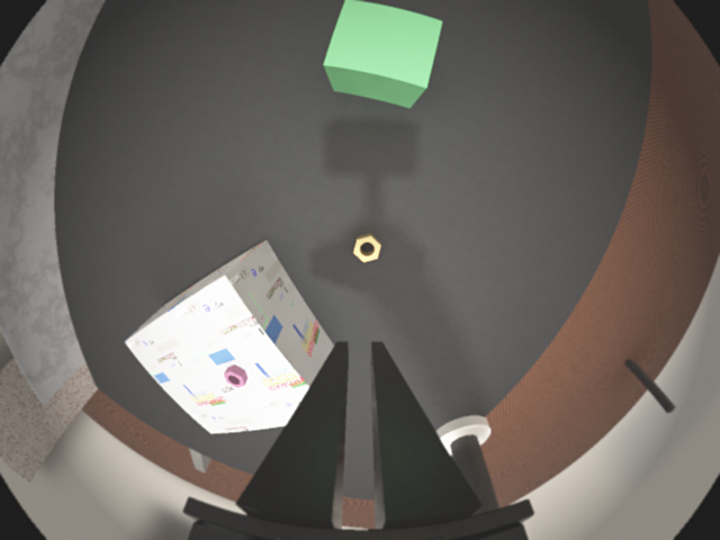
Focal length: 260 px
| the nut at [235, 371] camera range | 0.16 m |
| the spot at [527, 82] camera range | 0.15 m |
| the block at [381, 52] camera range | 0.11 m |
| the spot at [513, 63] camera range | 0.15 m |
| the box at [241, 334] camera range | 0.16 m |
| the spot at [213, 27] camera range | 0.13 m |
